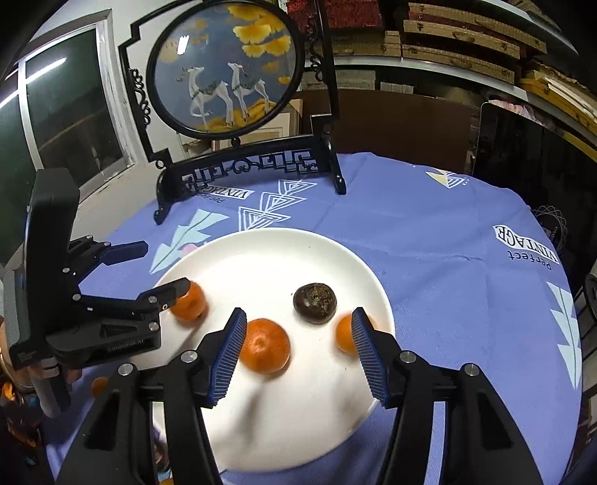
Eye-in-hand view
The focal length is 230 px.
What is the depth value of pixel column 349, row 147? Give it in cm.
About 104cm.
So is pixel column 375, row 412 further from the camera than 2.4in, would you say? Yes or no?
Yes
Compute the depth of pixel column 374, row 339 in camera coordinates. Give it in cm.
9cm.
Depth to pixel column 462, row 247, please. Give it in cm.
Around 26cm.
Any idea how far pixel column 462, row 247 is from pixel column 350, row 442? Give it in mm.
Best guess: 271mm.
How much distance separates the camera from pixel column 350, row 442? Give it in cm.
Estimated at 13cm.
